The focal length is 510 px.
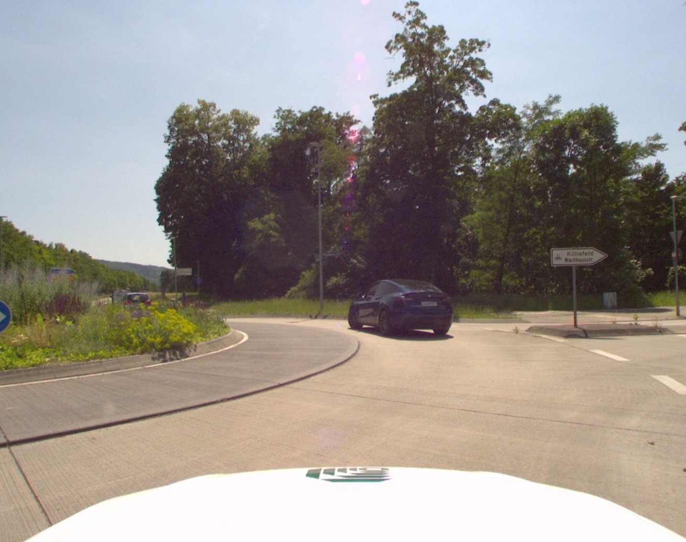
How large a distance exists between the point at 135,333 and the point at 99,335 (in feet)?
2.15

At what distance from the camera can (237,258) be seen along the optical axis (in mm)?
55840

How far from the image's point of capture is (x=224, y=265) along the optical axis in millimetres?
56581

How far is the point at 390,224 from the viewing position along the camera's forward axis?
37.3 metres

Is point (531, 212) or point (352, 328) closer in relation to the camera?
point (352, 328)

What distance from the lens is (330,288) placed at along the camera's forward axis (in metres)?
37.7

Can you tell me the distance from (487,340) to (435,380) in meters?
5.84

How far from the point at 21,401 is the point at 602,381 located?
799 cm

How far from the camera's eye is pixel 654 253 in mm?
47457

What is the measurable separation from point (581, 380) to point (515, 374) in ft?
3.18

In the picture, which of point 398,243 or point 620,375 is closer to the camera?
point 620,375

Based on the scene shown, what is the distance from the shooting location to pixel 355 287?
1441 inches

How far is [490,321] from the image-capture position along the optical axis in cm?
2072

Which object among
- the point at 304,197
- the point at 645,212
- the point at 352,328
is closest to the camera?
the point at 352,328

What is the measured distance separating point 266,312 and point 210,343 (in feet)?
52.2

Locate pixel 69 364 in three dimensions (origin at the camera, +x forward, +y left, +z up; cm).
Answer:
(798, 431, -145)

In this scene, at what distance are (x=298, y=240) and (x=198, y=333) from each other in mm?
45764

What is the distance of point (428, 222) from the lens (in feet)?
106

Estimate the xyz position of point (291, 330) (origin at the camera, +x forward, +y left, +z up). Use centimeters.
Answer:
(1555, 159, -180)

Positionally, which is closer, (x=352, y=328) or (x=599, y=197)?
(x=352, y=328)

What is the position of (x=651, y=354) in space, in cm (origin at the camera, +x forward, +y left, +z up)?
(1036, -626, -167)

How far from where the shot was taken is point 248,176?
192 feet

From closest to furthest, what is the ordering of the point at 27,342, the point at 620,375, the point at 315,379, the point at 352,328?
the point at 315,379 < the point at 620,375 < the point at 27,342 < the point at 352,328
